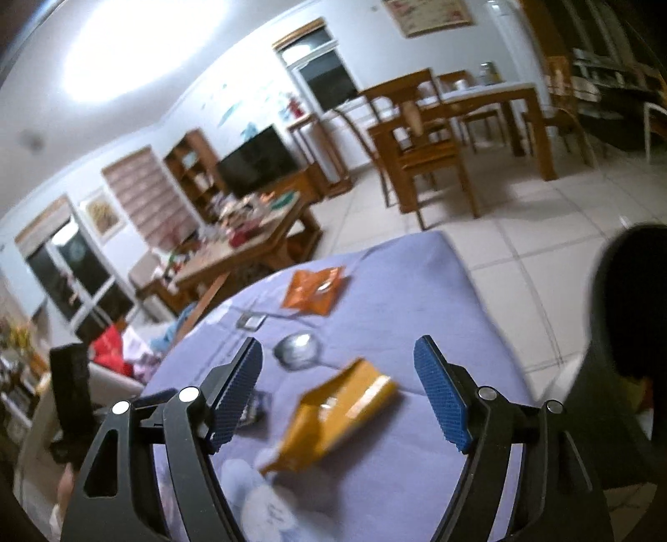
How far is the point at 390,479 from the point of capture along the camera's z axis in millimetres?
134

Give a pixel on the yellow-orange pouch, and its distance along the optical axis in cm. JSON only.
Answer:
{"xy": [334, 417], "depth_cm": 18.1}

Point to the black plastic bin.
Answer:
[625, 346]

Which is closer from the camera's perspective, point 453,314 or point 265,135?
point 453,314

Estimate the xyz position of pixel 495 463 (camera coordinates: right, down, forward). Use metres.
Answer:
(0.040, 0.046, 0.043)

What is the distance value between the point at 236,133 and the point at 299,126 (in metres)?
1.208

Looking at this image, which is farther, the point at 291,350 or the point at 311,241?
the point at 311,241

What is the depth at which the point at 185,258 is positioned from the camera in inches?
115.34

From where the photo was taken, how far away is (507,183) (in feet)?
5.290

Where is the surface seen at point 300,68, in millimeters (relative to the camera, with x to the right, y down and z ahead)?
(-464, -2835, 2588)

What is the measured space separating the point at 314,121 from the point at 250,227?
1861 mm

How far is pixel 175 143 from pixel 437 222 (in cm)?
433.2

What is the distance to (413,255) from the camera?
0.312 metres

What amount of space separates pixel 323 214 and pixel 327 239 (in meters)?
0.692

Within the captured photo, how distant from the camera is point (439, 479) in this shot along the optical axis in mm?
118

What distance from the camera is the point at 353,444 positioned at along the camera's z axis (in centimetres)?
16.9

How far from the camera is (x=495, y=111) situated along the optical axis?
76.49 inches

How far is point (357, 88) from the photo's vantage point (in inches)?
105.11

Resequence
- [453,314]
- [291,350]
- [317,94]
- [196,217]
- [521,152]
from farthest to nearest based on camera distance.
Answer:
[196,217]
[317,94]
[521,152]
[291,350]
[453,314]
